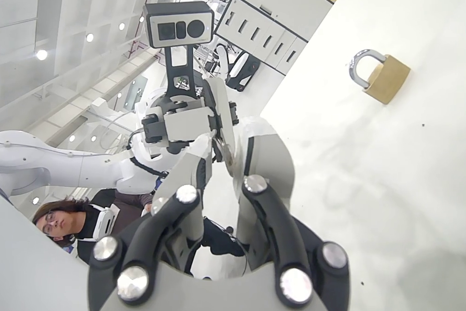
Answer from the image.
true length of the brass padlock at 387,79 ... 6.1 centimeters
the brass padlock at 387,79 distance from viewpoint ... 23.3 centimeters
